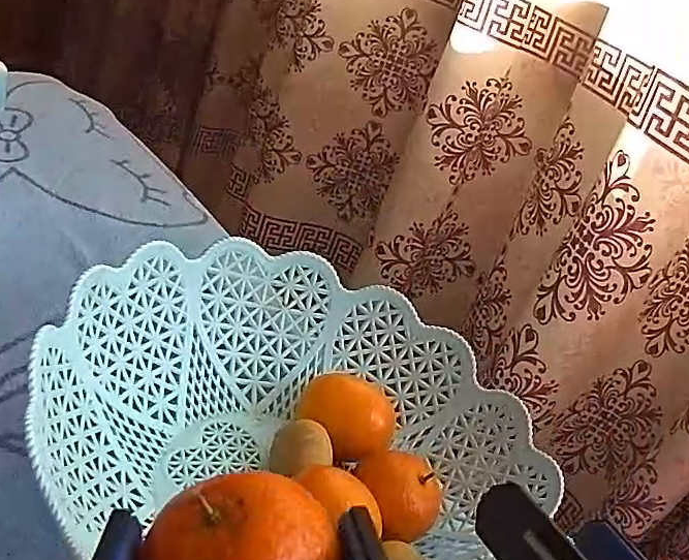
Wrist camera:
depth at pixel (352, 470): 0.252 m.
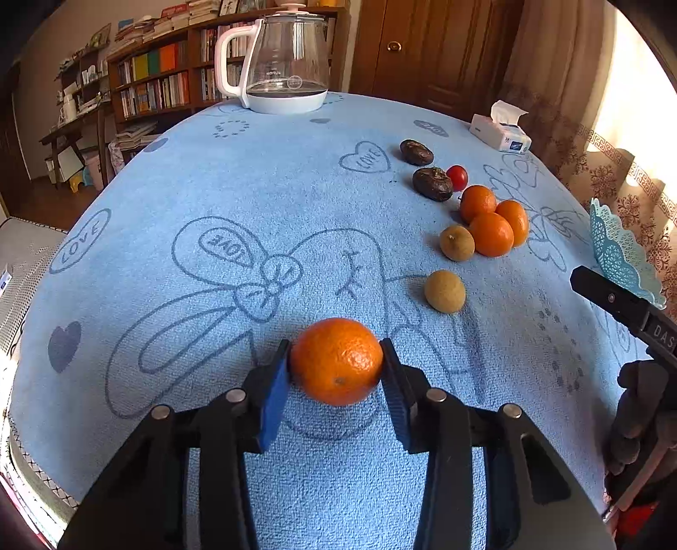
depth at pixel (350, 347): 0.099 m.
